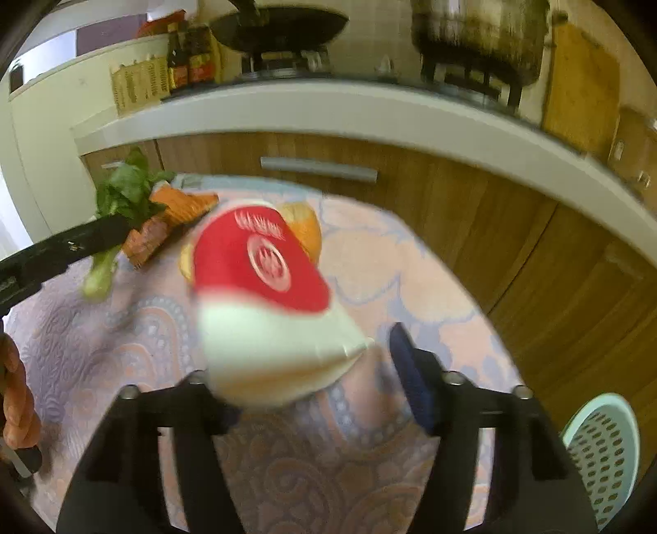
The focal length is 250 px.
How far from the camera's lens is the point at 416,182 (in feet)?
0.83

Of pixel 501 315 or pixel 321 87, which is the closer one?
pixel 321 87

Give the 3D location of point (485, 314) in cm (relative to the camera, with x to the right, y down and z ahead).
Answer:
(26.3, 7.7, 35.6)

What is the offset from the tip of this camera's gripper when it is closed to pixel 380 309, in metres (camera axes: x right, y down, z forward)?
(0.032, -0.010, 0.026)

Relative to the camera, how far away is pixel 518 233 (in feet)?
0.80

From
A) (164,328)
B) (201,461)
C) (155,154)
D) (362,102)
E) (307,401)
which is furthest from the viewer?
(155,154)

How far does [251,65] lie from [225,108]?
14.59 inches

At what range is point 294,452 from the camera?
9.9cm

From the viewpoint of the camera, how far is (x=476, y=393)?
6.7cm

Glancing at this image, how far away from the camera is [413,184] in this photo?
0.843 feet

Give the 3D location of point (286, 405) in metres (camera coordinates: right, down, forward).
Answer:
(-0.021, 0.071, 0.116)

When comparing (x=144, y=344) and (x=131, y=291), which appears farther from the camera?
(x=131, y=291)

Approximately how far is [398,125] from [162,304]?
25.3 centimetres

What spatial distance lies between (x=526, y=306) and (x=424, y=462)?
1.157 feet

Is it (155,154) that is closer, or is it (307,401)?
(307,401)

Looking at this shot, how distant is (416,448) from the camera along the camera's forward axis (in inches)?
3.85

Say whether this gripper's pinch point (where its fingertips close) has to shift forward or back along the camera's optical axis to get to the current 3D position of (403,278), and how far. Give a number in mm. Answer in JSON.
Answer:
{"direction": "forward", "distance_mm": 42}

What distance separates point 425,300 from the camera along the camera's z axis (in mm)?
159

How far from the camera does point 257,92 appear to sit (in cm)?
21.7

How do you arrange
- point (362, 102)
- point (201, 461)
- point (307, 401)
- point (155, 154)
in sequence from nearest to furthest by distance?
point (201, 461), point (307, 401), point (362, 102), point (155, 154)

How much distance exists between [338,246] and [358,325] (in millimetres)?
67

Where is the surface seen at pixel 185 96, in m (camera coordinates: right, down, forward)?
(-0.225, -0.271, 0.284)

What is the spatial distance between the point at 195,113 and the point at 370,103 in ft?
0.73

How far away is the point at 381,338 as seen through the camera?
0.14 meters

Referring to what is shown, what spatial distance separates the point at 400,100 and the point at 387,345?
208 mm

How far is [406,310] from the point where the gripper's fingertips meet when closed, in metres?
0.06

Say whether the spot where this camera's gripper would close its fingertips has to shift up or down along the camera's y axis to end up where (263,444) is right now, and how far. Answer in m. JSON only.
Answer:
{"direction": "down", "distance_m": 0.052}
